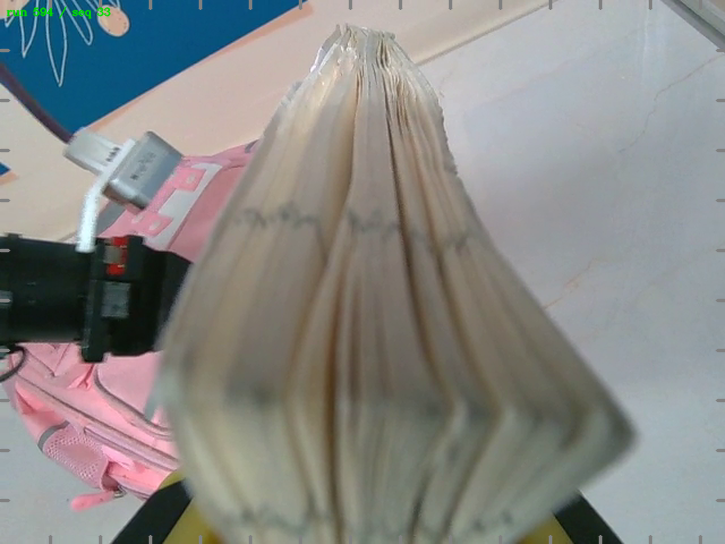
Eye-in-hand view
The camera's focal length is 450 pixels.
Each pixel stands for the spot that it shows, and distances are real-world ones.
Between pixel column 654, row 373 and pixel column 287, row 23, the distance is 557 millimetres.
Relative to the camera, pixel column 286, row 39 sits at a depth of 585 millimetres.
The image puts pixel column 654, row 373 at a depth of 289 millimetres.
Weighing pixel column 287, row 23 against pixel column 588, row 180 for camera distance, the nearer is pixel column 588, row 180.
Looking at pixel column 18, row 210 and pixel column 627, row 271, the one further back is pixel column 18, row 210.
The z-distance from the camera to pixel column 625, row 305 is 318 millimetres.
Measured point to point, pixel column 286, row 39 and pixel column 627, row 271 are 498 millimetres apart.
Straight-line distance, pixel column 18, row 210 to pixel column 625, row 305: 914 millimetres.
